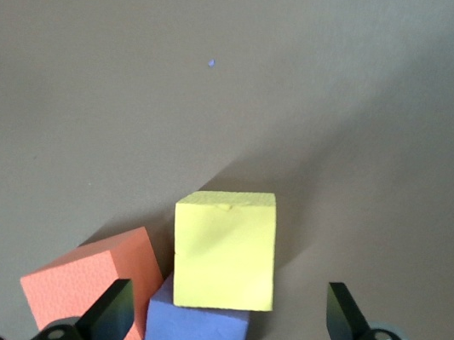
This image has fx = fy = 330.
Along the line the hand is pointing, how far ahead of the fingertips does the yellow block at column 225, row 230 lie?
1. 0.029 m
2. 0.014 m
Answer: 1. 0.029 m
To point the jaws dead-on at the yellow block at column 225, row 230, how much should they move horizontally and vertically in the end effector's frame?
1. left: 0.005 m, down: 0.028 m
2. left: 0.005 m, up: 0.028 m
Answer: 2. left: 0.005 m, up: 0.028 m
